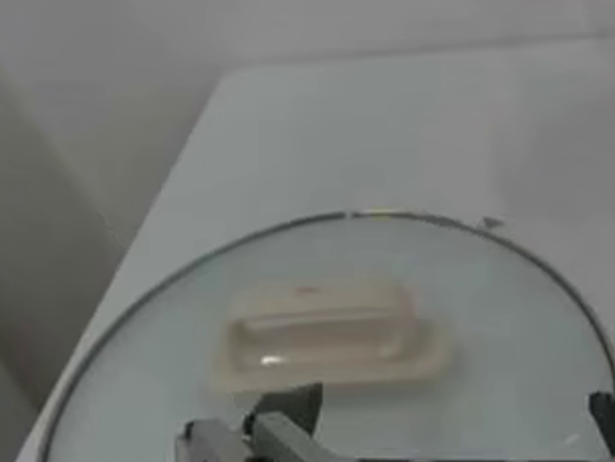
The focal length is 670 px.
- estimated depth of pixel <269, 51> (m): 0.662
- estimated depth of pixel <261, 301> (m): 0.322
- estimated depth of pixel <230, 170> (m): 0.533
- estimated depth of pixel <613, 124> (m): 0.493
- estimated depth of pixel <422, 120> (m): 0.543
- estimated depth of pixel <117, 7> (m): 0.655
